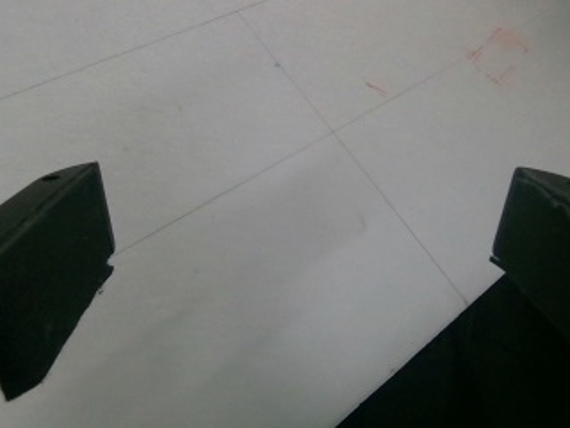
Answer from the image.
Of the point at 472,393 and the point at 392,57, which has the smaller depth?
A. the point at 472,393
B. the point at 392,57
A
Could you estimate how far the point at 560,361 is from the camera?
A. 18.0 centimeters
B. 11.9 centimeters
A
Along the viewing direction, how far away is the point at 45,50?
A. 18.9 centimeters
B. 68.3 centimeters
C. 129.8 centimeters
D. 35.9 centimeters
A
